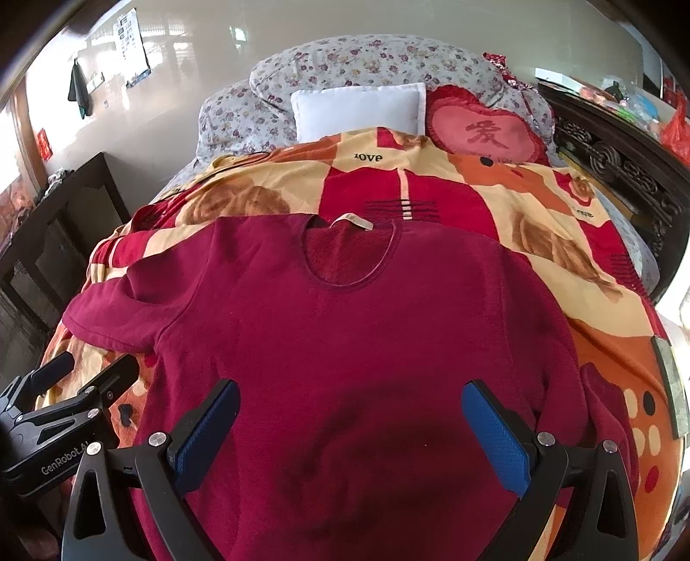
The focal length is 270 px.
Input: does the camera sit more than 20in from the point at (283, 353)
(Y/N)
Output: N.
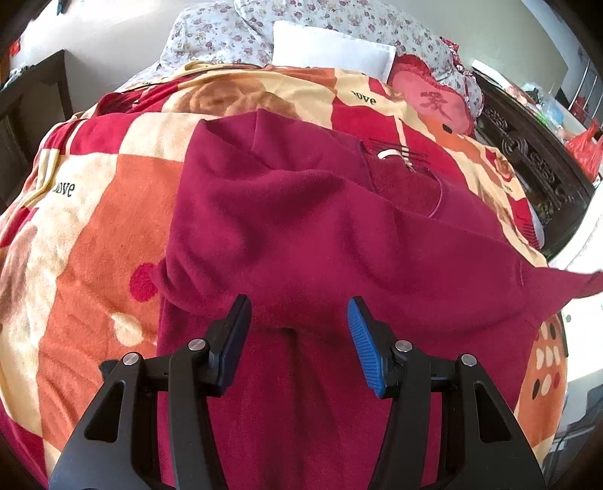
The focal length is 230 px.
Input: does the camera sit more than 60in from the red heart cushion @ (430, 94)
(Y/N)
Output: N.
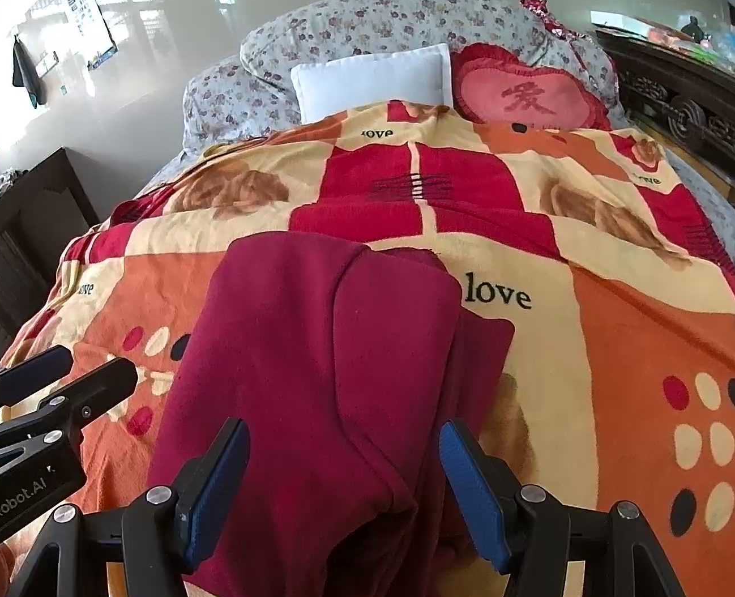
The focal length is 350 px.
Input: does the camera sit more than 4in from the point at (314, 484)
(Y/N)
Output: Y.
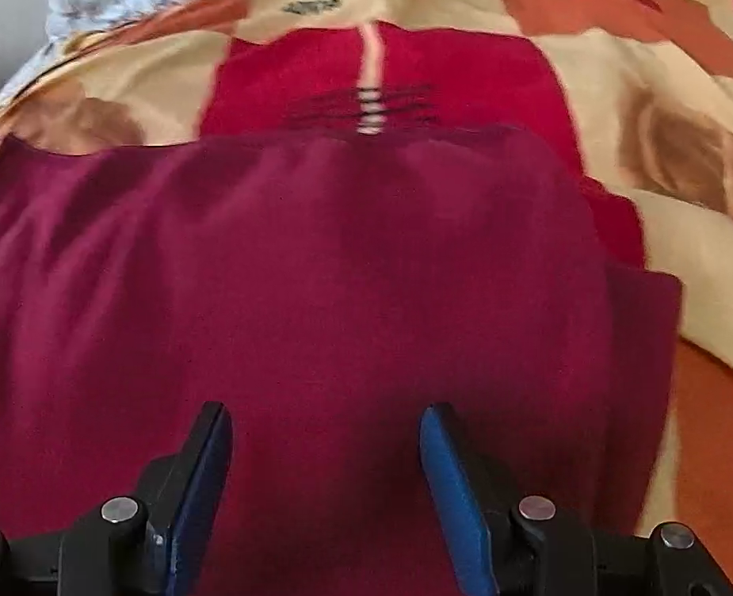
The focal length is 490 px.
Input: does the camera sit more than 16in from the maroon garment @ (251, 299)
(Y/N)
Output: N.
